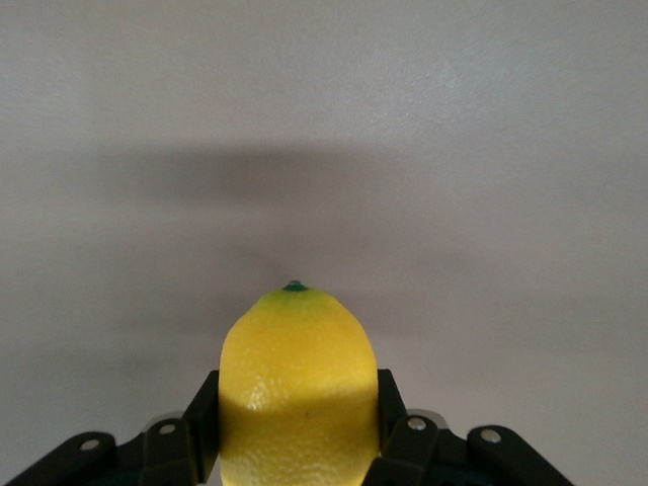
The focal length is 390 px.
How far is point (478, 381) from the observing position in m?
0.243

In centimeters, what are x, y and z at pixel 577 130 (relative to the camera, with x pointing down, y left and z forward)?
(-5.9, -12.9, 20.0)

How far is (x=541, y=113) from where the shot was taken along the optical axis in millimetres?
198

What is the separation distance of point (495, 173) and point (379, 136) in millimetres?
65

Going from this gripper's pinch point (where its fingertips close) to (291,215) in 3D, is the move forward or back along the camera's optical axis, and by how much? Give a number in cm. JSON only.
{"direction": "forward", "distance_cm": 5.6}

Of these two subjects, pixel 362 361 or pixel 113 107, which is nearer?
pixel 362 361

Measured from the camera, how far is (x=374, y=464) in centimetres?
9.0

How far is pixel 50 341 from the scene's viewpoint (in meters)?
0.253

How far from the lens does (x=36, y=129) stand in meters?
0.214

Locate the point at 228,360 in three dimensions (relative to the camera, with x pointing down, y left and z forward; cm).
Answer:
(3.7, 3.2, 12.5)

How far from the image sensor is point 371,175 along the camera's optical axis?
21.2 centimetres

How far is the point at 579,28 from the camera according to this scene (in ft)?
0.613

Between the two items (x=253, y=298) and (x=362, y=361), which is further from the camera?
(x=253, y=298)

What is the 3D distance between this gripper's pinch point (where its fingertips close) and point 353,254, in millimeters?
85

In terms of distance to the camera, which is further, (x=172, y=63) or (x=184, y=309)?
(x=184, y=309)

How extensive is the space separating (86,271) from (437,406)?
0.771ft

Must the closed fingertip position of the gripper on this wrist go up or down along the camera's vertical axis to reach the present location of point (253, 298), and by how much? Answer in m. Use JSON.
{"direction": "up", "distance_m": 0.028}

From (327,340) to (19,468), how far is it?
0.306 m

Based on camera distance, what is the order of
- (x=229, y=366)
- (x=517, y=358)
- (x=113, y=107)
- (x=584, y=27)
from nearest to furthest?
(x=229, y=366)
(x=584, y=27)
(x=113, y=107)
(x=517, y=358)

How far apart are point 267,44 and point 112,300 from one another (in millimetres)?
176

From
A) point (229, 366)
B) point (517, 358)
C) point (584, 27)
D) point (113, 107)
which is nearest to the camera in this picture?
point (229, 366)

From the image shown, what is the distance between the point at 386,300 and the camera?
0.231 m

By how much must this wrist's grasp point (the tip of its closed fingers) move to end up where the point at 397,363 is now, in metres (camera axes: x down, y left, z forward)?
(0.014, -0.055, 0.079)

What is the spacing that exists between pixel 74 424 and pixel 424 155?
0.961ft

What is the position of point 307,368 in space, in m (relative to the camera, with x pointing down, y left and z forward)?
(0.036, 0.006, 0.115)

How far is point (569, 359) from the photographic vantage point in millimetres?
236

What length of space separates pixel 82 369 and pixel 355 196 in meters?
0.212
